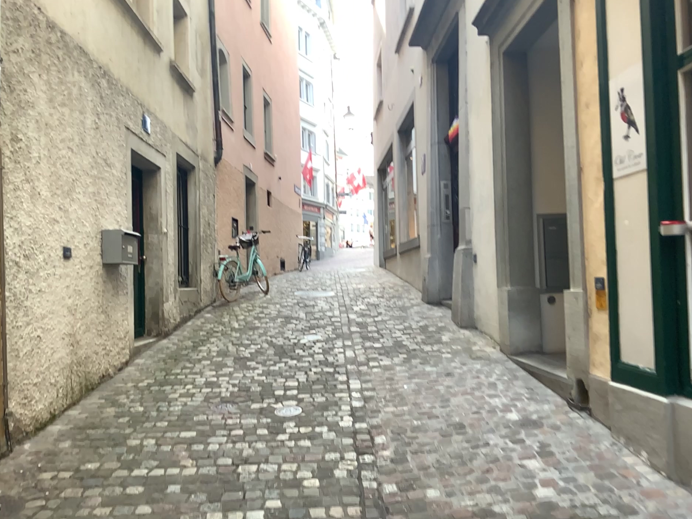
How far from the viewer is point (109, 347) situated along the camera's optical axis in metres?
4.96

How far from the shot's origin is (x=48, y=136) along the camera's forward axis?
3.98m

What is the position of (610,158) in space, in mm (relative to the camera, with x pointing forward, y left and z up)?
(3319, -1471, 561)

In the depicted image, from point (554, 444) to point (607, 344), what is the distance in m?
0.65

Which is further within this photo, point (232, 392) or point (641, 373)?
point (232, 392)

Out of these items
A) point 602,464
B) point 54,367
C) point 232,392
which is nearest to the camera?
point 602,464

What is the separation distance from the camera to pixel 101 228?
489cm

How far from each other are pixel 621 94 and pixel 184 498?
3028mm

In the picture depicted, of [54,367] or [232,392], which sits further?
[232,392]

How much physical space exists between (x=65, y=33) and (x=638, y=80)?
12.6ft

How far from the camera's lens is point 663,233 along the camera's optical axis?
2843mm

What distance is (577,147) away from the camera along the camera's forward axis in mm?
3643

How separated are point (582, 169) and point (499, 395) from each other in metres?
1.63

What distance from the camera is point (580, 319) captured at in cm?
371

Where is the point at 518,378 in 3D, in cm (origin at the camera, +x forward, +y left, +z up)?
(457, -133, -91)

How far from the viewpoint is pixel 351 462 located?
10.5ft

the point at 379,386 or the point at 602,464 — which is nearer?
the point at 602,464

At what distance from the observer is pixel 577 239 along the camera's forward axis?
12.1 ft

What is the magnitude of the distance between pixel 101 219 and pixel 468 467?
353cm

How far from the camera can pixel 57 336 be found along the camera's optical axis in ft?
13.2

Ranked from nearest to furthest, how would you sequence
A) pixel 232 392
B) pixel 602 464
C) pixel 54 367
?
pixel 602 464 < pixel 54 367 < pixel 232 392

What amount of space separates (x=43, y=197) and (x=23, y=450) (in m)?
1.60

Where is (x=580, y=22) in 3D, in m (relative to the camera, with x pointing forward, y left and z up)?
(3.64, -1.43, 1.45)
